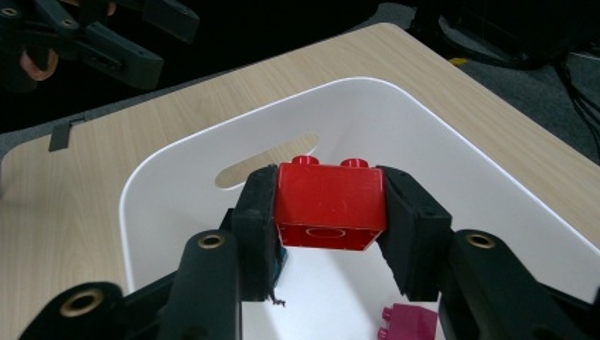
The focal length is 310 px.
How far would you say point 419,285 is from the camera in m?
0.075

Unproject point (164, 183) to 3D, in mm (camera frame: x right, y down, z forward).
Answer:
(-80, 8, 184)

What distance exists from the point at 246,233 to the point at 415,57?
0.478m

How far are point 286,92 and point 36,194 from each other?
319 mm

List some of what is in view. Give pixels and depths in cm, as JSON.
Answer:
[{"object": "red studded plastic brick", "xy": [329, 206], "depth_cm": 8.9}, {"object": "open white plastic bin", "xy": [176, 163], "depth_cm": 18.3}]

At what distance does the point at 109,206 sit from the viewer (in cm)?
32.7

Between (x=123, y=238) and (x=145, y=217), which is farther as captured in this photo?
(x=145, y=217)

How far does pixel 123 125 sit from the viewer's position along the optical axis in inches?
15.69

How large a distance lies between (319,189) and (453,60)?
1682 millimetres

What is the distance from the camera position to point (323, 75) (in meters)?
0.448

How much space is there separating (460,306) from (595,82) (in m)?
1.891

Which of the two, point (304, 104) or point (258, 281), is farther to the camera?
point (304, 104)

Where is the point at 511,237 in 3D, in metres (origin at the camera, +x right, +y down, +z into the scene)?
(0.117, 0.036, 0.167)

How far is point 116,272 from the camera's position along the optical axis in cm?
28.5

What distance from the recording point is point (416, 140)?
0.203 metres

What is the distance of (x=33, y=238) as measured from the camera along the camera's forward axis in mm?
307

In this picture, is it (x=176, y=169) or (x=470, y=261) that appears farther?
(x=176, y=169)

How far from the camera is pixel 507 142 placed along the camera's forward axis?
359mm
